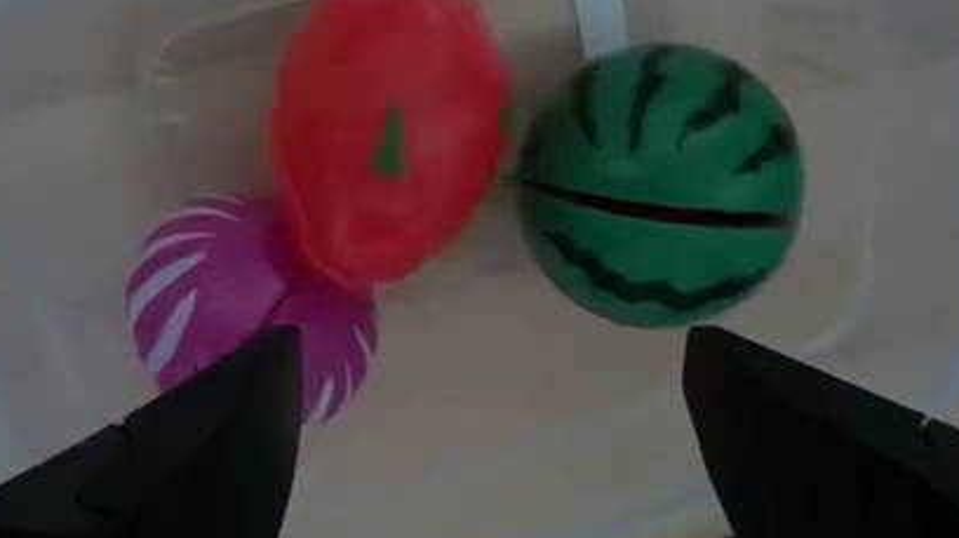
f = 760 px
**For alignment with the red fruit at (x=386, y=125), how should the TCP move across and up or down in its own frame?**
1.8 cm left; 2.7 cm up

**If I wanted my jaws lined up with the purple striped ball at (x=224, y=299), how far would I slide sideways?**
5.2 cm left

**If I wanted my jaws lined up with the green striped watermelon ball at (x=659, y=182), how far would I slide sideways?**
3.4 cm right

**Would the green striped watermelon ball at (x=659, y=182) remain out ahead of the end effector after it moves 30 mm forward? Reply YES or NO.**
YES

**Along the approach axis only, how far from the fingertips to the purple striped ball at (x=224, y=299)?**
about 4.4 cm

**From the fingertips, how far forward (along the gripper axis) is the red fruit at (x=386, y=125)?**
about 4.4 cm

